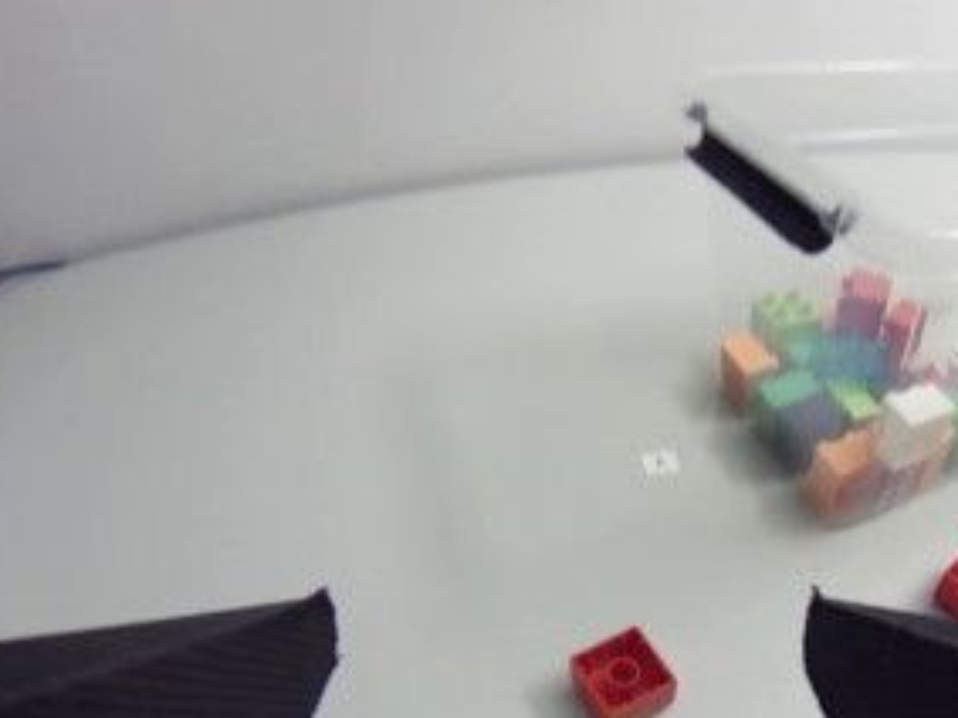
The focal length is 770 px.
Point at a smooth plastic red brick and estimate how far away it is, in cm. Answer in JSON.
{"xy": [617, 672], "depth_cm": 29.9}
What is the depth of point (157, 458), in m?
0.42
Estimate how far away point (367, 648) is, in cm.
32.5
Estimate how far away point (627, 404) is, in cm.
44.2
